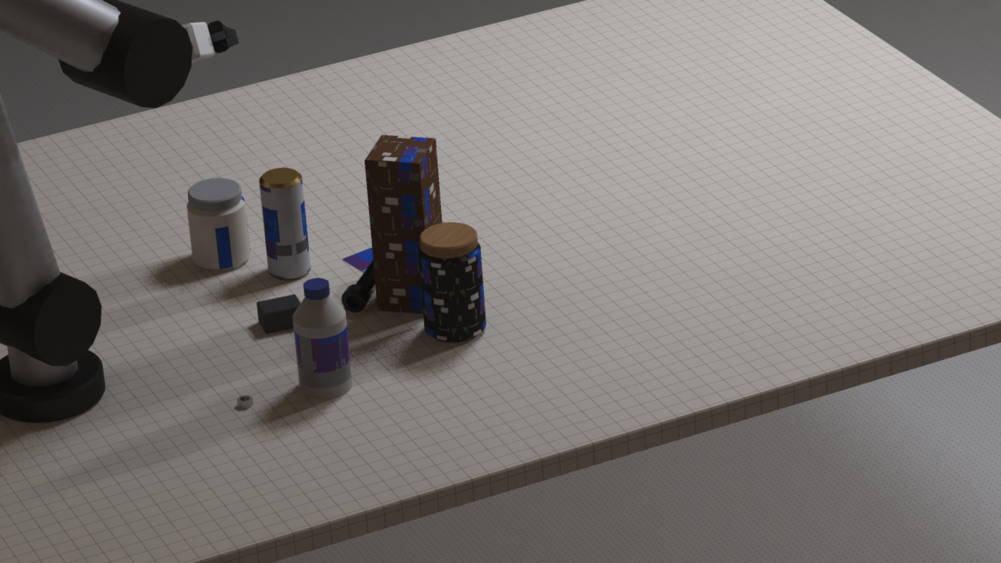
> camera to the bolt at pixel (x=359, y=291) distance pls
Depth: 14.6 feet.
> Tell me the distance from the viewpoint to the can at pixel (x=284, y=223).
It's roughly 14.8 feet from the lens.
> How far away from the viewer does the jar at pixel (x=217, y=224) sit?
Looks like 14.9 feet.
> How far does the camera sit from the block at pixel (x=277, y=313)?
Roughly 14.5 feet from the viewpoint.
> In this image, which is closer: the spot at (x=346, y=118) or the spot at (x=3, y=381)?
The spot at (x=3, y=381) is closer.
> Need depth of the spot at (x=86, y=369) from the camera.
I'd say 14.1 feet.
> Estimate depth: the spot at (x=53, y=381).
I'd estimate 14.0 feet.
> what's the real distance the jar at pixel (x=217, y=224) to the bolt at pixel (x=359, y=291)
It comes to 0.7 feet.
